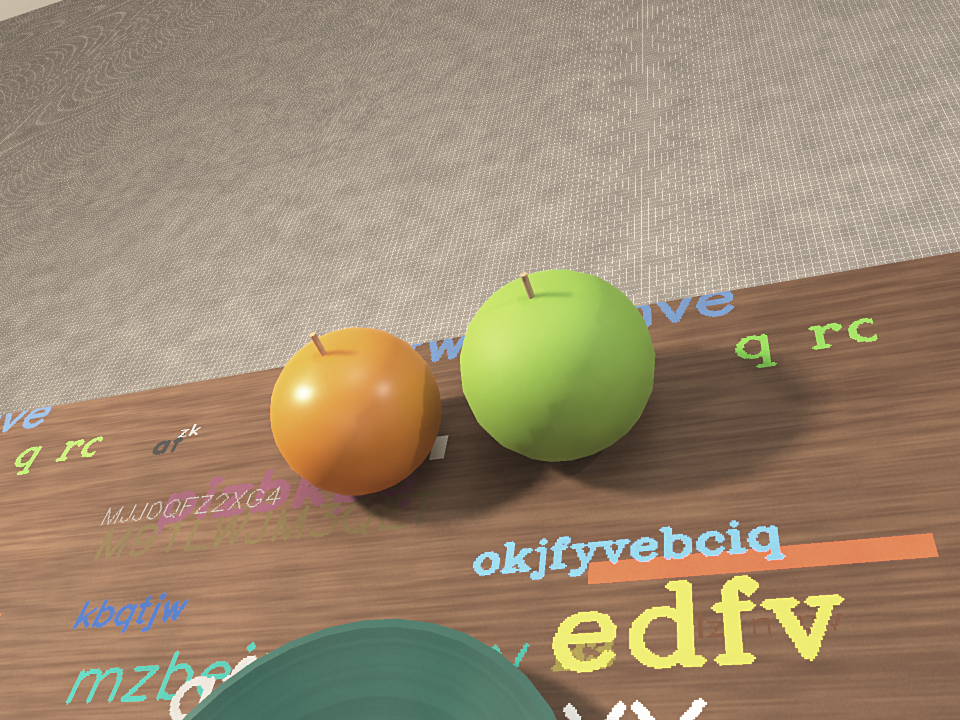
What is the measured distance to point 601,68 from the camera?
7.129 ft

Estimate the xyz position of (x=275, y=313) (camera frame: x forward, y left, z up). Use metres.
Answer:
(1.830, 0.405, 0.092)

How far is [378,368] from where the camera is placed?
0.343 metres

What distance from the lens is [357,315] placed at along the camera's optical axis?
1729 mm

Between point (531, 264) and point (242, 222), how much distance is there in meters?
0.848

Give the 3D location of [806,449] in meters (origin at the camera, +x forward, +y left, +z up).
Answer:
(0.323, -0.114, -0.031)

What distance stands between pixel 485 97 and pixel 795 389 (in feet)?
6.658

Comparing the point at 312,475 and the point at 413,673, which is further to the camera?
the point at 312,475

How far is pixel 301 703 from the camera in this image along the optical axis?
0.974 feet

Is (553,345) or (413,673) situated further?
(553,345)

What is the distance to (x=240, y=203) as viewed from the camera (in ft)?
7.442

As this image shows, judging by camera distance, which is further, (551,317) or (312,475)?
(312,475)

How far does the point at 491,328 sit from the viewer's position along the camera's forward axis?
12.82 inches

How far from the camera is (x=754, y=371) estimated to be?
14.09 inches

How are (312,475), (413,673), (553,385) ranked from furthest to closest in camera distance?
(312,475) → (553,385) → (413,673)

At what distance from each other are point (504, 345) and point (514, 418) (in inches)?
1.01

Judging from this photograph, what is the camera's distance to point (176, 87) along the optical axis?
3.130 metres

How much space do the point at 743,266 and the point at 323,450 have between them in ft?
4.077

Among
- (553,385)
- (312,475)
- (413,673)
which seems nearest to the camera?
(413,673)

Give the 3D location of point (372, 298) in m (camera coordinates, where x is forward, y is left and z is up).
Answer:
(1.756, 0.204, 0.117)

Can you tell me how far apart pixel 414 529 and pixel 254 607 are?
0.221 feet

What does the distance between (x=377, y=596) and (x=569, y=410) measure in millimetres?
99

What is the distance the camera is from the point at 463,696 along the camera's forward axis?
0.278 m
